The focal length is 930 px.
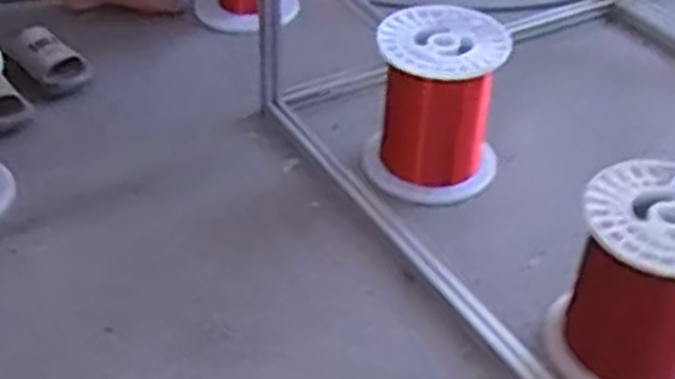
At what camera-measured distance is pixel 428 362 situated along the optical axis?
1.15 metres

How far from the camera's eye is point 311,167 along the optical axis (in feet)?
4.85

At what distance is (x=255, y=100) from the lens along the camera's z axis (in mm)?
1573

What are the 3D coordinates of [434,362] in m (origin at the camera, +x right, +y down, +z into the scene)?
(0.121, 0.216, 1.153)

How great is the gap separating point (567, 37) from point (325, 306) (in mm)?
960

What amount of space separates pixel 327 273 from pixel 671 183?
47.1 cm

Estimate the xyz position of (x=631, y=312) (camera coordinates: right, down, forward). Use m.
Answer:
(0.359, 0.150, 1.132)

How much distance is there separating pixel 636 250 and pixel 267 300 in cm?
49.1

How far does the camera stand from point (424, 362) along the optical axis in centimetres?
115.1

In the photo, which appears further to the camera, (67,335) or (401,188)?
(401,188)

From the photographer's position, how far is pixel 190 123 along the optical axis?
1.56 m

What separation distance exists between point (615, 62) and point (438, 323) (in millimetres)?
922

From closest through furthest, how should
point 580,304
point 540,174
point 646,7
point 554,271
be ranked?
point 580,304 → point 554,271 → point 540,174 → point 646,7

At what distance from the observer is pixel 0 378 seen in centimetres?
115.5

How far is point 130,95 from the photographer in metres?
1.61

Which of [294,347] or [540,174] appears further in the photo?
[540,174]

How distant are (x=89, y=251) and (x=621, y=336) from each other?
0.74 m

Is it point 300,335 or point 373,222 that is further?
point 373,222

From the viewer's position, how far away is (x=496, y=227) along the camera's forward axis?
4.541 ft

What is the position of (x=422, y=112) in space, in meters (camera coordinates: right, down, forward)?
(0.124, -0.113, 1.366)

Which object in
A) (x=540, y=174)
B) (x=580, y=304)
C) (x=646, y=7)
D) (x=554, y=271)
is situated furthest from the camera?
(x=646, y=7)

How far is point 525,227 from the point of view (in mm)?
1383

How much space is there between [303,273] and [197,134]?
0.36 metres
